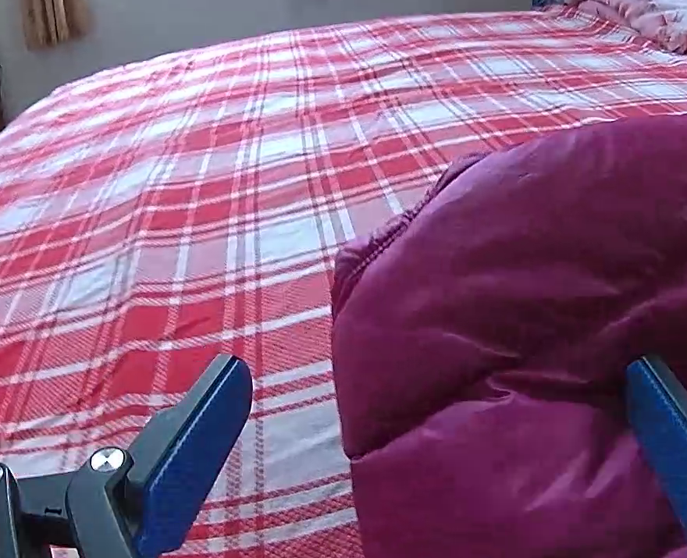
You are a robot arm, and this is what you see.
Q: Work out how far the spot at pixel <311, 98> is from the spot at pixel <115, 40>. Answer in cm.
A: Just about 165.6 cm.
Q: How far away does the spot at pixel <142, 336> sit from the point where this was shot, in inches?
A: That's 11.3 in.
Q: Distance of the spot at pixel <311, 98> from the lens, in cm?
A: 59.1 cm, roughly.
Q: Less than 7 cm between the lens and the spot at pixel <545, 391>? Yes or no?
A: No
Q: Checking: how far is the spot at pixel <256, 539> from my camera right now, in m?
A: Roughly 0.183 m.
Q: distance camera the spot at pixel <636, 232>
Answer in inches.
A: It's about 3.6 in away.
